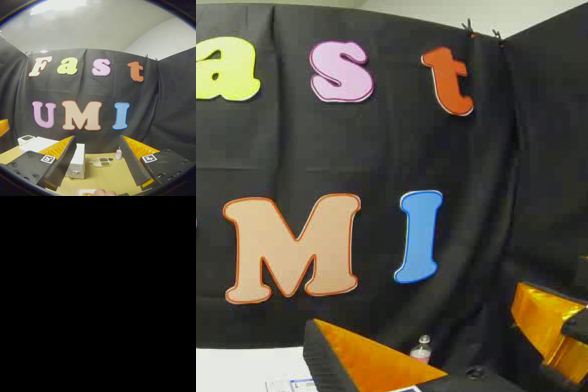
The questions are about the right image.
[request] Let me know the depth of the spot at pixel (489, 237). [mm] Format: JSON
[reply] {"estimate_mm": 1025}
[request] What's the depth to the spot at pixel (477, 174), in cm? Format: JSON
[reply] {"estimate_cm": 101.7}
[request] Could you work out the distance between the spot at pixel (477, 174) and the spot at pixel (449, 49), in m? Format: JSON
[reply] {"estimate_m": 0.478}
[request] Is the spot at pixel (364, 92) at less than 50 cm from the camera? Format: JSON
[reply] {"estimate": false}
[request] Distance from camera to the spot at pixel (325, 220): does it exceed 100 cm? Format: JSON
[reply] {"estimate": false}
